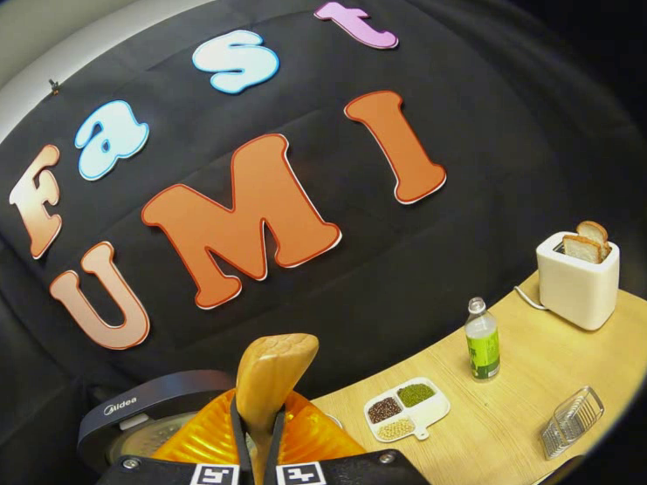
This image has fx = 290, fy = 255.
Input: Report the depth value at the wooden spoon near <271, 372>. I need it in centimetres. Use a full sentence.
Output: The depth of the wooden spoon near <271, 372> is 9.7 centimetres.
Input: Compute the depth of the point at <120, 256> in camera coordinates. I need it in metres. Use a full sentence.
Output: The depth of the point at <120, 256> is 0.558 metres.
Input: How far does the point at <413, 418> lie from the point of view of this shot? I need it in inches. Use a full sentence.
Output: Relative to the camera, the point at <413, 418> sits at a depth of 16.6 inches.
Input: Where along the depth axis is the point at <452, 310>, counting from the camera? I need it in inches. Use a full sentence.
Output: The point at <452, 310> is at a depth of 26.1 inches.
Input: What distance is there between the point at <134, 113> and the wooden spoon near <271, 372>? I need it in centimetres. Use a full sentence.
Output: In the real scene, the point at <134, 113> and the wooden spoon near <271, 372> are separated by 74.2 centimetres, point to point.
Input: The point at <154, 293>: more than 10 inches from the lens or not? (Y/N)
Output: Y
